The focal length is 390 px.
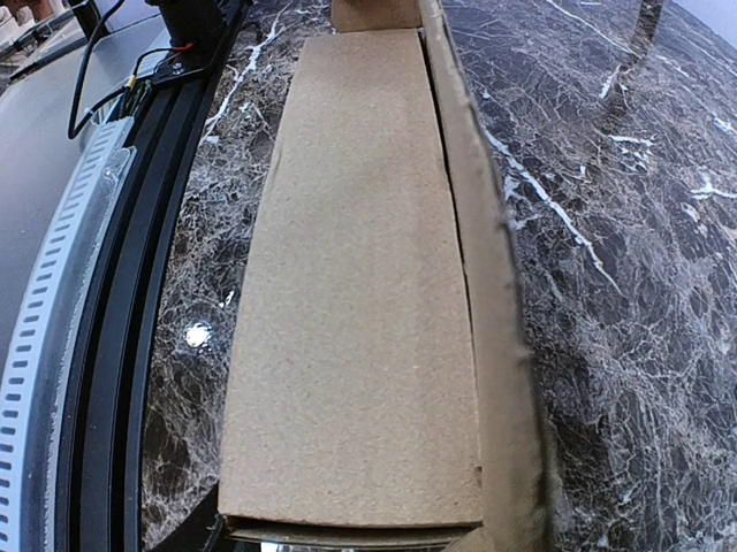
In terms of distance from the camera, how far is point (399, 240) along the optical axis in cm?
8.9

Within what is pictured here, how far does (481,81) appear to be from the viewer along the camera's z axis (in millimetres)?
274

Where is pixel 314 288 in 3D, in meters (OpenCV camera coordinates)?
(-0.009, 0.002, 0.084)

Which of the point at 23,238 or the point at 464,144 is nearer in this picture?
the point at 464,144

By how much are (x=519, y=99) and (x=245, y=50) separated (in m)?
0.273

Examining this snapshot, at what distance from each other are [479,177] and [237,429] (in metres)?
0.080

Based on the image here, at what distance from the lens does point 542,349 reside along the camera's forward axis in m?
0.163

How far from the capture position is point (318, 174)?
0.102 metres

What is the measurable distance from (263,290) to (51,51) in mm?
884

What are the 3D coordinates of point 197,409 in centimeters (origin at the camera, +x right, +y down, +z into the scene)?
(-7.4, 6.1, 16.5)

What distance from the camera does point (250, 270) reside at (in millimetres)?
88

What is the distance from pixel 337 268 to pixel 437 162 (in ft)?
0.134

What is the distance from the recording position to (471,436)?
6.5cm

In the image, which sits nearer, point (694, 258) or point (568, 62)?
point (694, 258)

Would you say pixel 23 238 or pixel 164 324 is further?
pixel 23 238

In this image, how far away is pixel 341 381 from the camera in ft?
0.239

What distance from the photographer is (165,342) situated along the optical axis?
18.5 centimetres

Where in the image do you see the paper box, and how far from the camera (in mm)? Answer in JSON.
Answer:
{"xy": [357, 288], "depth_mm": 83}
